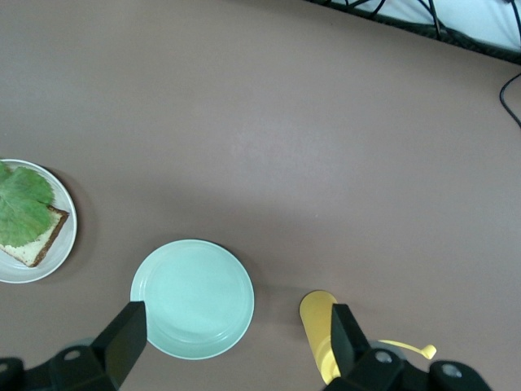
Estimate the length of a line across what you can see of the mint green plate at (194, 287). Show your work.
Physical span ≈ 19.7 cm
Edges: (170, 242), (218, 353)
Apparent span = √((218 − 170)² + (353 − 242)²) = 121 px
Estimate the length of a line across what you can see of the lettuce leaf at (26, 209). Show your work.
Physical span ≈ 11.9 cm
Edges: (26, 168), (26, 243)
Apparent span = 243 − 168 = 75 px
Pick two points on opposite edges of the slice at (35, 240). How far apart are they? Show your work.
Physical span ≈ 11.3 cm
Edges: (14, 257), (68, 215)
Apparent span = √((68 − 14)² + (257 − 215)²) = 68 px
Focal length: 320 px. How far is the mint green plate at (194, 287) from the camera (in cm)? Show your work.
Depth = focal length × physical span ÷ apparent span = 320 × 19.7 ÷ 121 = 52.1 cm
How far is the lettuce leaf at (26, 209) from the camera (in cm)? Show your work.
Depth = focal length × physical span ÷ apparent span = 320 × 11.9 ÷ 75 = 50.8 cm
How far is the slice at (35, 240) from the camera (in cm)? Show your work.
Depth = focal length × physical span ÷ apparent span = 320 × 11.3 ÷ 68 = 53.2 cm
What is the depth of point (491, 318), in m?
0.525
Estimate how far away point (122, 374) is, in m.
0.125
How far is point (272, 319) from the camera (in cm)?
52.9
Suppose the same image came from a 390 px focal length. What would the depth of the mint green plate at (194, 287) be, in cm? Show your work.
Depth = focal length × physical span ÷ apparent span = 390 × 19.7 ÷ 121 = 63.5 cm
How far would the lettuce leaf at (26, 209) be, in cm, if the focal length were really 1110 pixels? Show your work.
Depth = focal length × physical span ÷ apparent span = 1110 × 11.9 ÷ 75 = 176.1 cm
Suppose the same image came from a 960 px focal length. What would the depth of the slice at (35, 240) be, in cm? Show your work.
Depth = focal length × physical span ÷ apparent span = 960 × 11.3 ÷ 68 = 159.5 cm
